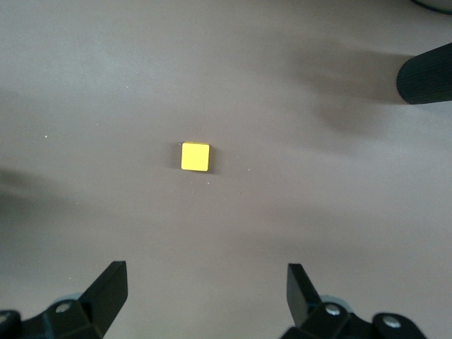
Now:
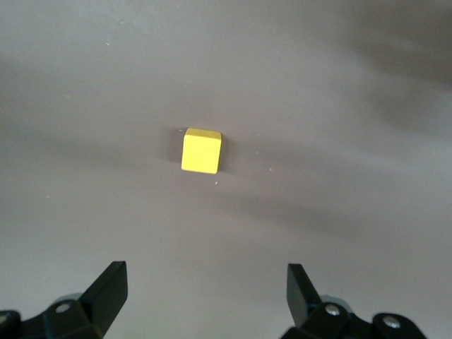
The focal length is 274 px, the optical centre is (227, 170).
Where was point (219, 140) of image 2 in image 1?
[208, 147]
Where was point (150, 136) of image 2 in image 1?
[157, 149]
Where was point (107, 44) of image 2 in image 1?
[127, 86]
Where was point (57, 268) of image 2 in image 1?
[79, 266]
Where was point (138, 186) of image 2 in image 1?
[147, 190]
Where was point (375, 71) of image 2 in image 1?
[315, 93]
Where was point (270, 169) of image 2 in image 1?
[249, 169]
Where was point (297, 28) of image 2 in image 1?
[257, 68]
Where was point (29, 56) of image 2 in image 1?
[72, 97]
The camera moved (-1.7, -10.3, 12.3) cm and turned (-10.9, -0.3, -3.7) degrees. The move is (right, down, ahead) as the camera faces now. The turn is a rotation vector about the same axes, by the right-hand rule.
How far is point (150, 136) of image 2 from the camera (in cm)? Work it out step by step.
Same point in image 1: (157, 149)
Lens distortion: small
With the camera's turn undone = (157, 149) rotated by (10.9, 0.3, 3.7) degrees = (159, 91)
Shift in y = 91 - 136 = -45 px
Pixels from centre = 91 - 170 = -79 px
Depth = (focal length * move down - pixels from centre * move ahead) / shift = (274 * (-10.3) - (-79) * 12.3) / (-45) = (-2822.2 - (-971.7)) / (-45) = -1850.5 / (-45) = 41.1 cm
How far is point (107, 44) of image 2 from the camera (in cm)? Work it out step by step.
Same point in image 1: (127, 86)
Lens distortion: small
With the camera's turn undone = (127, 86) rotated by (10.9, 0.3, 3.7) degrees = (128, 18)
Shift in y = 18 - 44 = -26 px
Pixels from centre = 18 - 170 = -152 px
Depth = (focal length * move down - pixels from centre * move ahead) / shift = (274 * (-10.3) - (-152) * 12.3) / (-26) = (-2822.2 - (-1869.6)) / (-26) = -952.6 / (-26) = 36.6 cm
